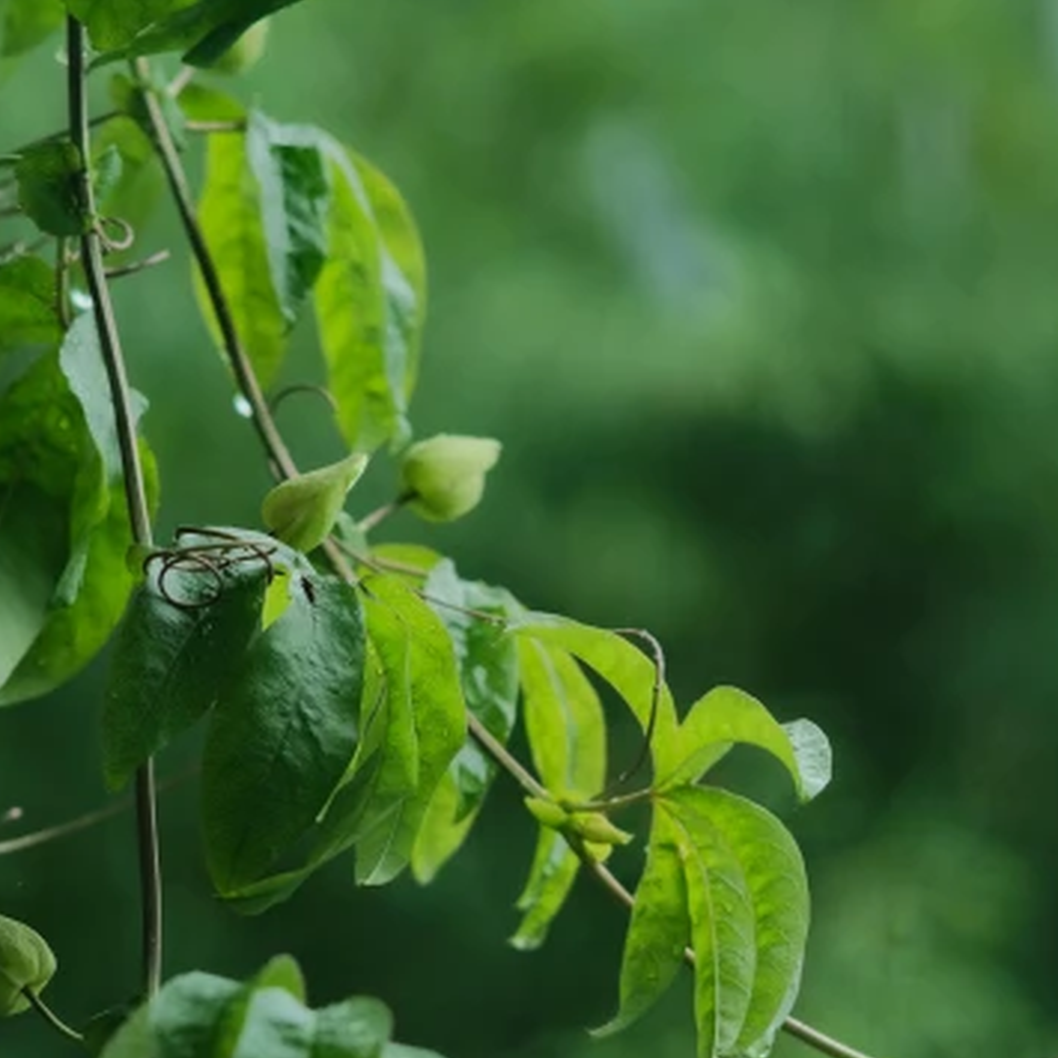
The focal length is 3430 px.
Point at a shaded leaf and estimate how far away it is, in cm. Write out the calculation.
Pixel: (281, 737)
Endpoints: (225, 895), (338, 582)
Span in the image = √((338 - 225)² + (895 - 582)²) = 333 px
True span ≈ 5.6 cm
Depth = focal length · true span / span in the image = 3430 · 5.6 / 333 = 57.7 cm
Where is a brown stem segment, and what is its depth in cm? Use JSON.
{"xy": [111, 359], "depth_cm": 62.3}
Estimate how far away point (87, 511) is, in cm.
64.4
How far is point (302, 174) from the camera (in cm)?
68.8
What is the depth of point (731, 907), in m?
0.59
